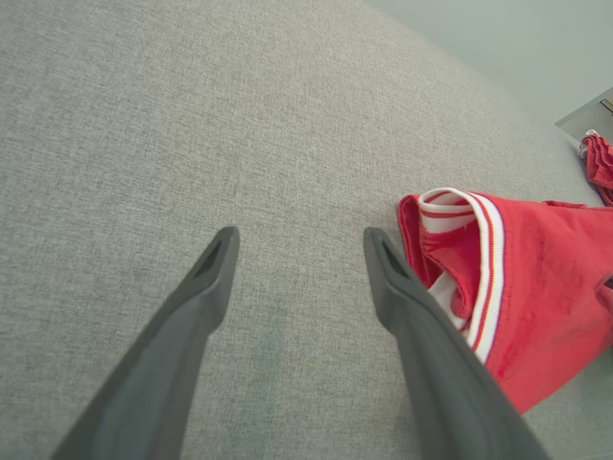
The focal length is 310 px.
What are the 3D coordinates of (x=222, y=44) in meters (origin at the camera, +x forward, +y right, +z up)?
(0.182, -0.051, 0.113)

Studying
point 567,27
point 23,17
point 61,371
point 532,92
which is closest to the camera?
point 61,371

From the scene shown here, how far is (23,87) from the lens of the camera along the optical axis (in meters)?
0.122

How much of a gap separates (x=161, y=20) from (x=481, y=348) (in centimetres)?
24.2

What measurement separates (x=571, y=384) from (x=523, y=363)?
0.125 m

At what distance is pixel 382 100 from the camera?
235 mm

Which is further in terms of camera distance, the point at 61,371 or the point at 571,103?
the point at 571,103

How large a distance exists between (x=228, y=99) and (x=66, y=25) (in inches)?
3.41

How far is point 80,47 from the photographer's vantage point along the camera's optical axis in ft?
0.457

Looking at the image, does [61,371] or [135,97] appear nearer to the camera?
[61,371]

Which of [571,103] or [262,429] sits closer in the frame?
[262,429]

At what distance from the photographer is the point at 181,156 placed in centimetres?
14.5

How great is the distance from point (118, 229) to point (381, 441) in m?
0.165

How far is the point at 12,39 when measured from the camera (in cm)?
12.6

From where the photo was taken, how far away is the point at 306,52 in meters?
0.217

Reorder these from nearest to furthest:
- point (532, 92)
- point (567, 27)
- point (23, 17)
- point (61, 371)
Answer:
point (61, 371) → point (23, 17) → point (567, 27) → point (532, 92)

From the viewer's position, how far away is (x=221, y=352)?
13.3 cm

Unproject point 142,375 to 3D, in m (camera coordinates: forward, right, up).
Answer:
(0.057, -0.031, -0.028)

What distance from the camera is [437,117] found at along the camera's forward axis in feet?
0.874

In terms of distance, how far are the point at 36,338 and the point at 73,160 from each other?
0.232 ft

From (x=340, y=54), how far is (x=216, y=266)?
21.6 centimetres

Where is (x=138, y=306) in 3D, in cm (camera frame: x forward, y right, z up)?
(12.2, -6.8, -3.1)

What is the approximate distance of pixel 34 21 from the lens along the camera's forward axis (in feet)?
0.439
